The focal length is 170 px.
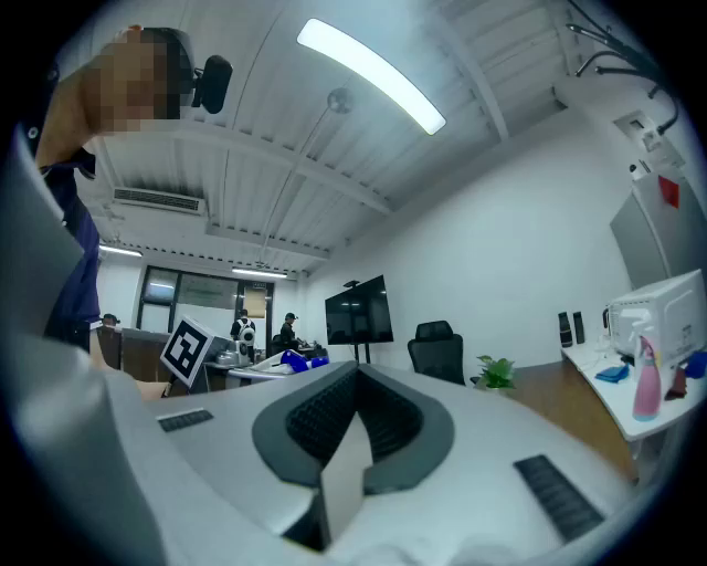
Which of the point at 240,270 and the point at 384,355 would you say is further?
the point at 240,270

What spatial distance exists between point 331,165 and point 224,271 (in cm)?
373.6

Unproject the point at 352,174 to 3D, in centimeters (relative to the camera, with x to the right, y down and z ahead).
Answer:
(-2.7, -122.9, 173.0)

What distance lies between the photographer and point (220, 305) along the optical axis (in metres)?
3.36

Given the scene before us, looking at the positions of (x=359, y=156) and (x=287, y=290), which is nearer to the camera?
(x=359, y=156)

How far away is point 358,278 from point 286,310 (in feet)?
8.33

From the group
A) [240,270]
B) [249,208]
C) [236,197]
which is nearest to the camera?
[236,197]

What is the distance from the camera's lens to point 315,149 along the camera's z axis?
139.9cm

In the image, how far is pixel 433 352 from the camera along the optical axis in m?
1.32

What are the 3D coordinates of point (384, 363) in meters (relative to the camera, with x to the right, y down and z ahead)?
(0.373, 1.036, 1.957)

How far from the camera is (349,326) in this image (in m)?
1.98

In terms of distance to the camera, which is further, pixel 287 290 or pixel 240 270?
pixel 287 290

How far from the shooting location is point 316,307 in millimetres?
3660

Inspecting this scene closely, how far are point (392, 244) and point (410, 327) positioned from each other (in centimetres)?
105.4

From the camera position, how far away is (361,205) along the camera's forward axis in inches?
87.86

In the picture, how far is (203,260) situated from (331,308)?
338.9cm

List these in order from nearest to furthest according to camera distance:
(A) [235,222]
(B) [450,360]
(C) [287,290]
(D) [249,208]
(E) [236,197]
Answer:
(B) [450,360] → (E) [236,197] → (D) [249,208] → (A) [235,222] → (C) [287,290]

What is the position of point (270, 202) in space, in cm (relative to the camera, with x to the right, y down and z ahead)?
(-115.5, -105.8, 200.1)

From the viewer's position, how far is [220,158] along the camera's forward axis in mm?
1233

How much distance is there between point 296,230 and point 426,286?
7.270ft

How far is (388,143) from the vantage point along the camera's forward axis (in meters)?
1.37

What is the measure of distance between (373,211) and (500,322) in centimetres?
208.7

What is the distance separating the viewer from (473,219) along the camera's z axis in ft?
4.35
